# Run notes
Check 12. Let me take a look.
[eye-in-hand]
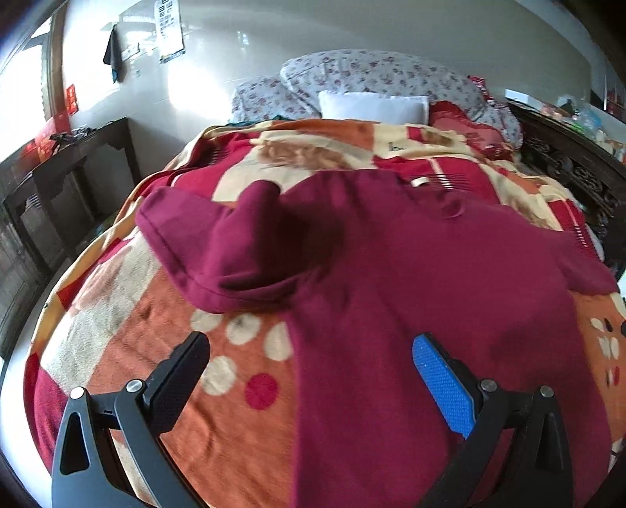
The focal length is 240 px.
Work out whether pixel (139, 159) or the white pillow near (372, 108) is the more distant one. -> Pixel (139, 159)
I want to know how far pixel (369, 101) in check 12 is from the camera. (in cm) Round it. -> 69 cm
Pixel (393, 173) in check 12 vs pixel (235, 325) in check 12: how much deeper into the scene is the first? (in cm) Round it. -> 10 cm
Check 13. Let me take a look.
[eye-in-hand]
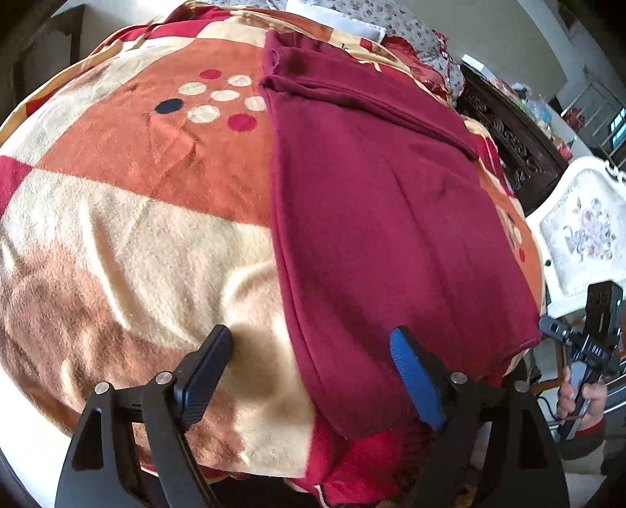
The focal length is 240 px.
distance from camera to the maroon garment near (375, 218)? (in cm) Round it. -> 17 cm
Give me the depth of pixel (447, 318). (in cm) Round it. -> 15 cm
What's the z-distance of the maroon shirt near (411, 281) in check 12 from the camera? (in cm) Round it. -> 22 cm
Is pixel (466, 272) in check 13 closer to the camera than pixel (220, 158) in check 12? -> Yes
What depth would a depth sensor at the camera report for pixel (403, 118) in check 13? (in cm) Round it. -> 27 cm
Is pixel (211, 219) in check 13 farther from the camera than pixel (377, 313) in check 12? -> No
